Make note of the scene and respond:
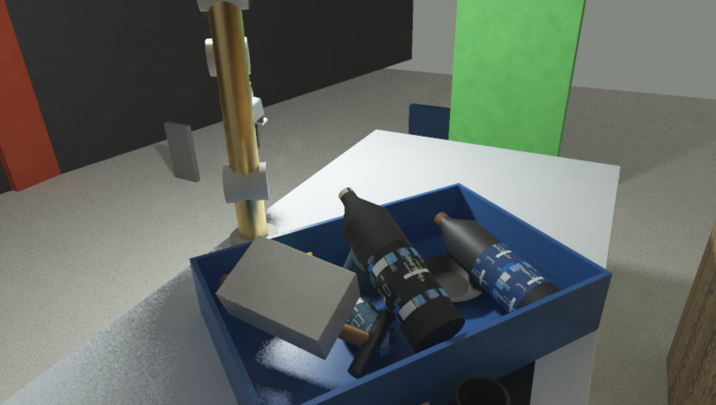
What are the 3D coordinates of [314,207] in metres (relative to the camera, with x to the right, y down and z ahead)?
(-0.112, 0.014, 1.310)

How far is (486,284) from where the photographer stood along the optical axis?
909 millimetres

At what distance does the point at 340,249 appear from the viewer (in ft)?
3.431

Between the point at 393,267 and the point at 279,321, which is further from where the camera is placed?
the point at 393,267

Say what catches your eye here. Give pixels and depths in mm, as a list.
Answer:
- box (290,295): 737 mm
- bottle (398,274): 767 mm

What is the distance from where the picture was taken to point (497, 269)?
89.2cm

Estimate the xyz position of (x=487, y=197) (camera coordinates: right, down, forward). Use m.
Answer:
(0.343, -0.015, 1.341)

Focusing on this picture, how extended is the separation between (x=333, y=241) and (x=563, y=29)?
1.662 meters

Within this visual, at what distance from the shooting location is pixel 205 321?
0.911 meters

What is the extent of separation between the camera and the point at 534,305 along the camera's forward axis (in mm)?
764

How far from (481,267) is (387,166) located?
26.35 inches

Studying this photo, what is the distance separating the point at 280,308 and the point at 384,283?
162 millimetres

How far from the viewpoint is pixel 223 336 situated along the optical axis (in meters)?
0.722

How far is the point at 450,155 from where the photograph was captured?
62.77 inches

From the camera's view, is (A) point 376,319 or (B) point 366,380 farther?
(A) point 376,319

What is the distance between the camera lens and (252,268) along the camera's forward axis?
2.530 ft

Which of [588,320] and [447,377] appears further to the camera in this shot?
[588,320]

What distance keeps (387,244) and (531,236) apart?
1.085 feet
